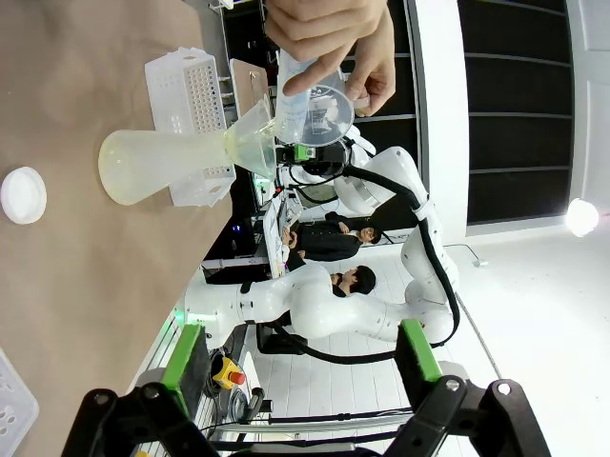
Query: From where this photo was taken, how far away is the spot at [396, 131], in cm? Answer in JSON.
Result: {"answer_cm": 421.4}
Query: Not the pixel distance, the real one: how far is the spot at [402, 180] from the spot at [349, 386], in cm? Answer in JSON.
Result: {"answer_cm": 236.8}
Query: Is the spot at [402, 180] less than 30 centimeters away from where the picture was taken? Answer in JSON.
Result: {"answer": false}
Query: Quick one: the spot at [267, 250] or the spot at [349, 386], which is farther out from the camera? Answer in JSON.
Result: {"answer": "spot at [349, 386]"}
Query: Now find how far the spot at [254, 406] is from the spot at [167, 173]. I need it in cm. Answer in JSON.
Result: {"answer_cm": 91.3}
